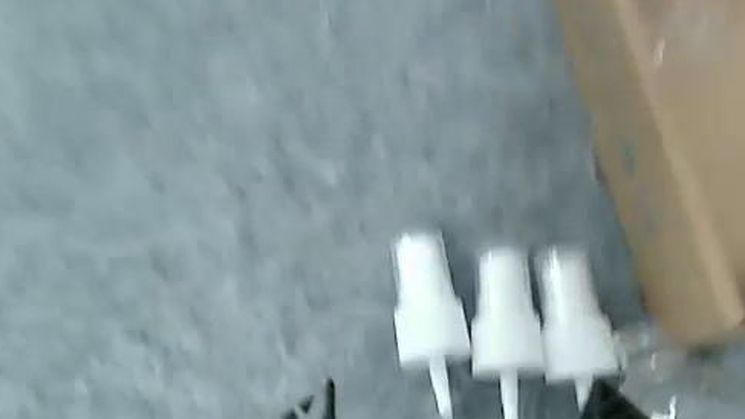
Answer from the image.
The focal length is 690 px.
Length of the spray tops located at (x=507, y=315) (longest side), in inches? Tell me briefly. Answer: Best guess, 1.5 inches.
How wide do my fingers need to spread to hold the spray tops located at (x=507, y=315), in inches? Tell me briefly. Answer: 0.7 inches, roughly.
